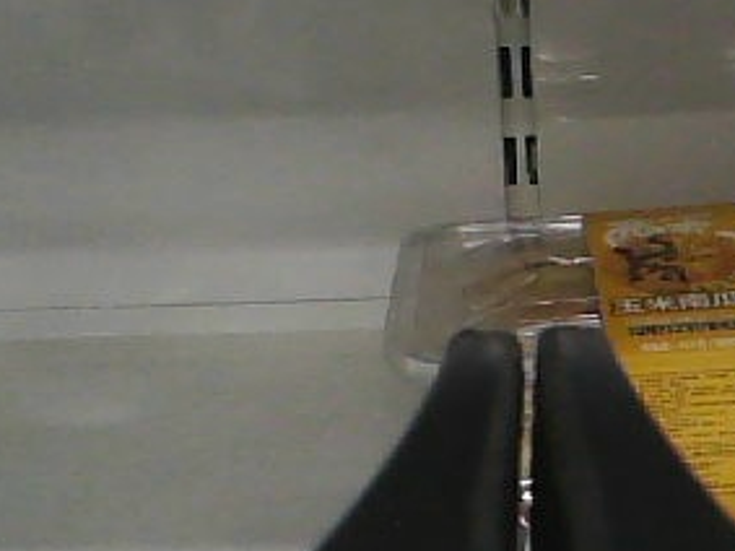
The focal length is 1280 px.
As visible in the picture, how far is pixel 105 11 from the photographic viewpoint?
691mm

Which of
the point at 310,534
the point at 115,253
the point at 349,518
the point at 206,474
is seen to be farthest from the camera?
the point at 115,253

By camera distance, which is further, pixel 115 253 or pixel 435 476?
pixel 115 253

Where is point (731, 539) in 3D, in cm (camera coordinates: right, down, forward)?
(2.3, 1.7, 8.2)

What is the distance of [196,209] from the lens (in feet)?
2.378

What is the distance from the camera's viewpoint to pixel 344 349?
70.9 centimetres

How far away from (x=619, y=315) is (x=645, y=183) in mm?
191

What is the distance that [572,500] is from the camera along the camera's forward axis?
88mm

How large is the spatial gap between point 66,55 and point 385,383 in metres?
0.246

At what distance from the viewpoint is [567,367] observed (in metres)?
0.107

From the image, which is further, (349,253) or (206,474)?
(349,253)

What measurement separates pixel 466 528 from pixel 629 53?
586 millimetres

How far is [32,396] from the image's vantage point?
2.329 feet

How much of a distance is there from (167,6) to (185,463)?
0.236m

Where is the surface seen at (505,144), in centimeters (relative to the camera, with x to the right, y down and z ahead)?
(7.3, -6.9, 67.6)

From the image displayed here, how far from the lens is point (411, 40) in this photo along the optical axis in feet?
2.177

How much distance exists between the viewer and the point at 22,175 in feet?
2.420
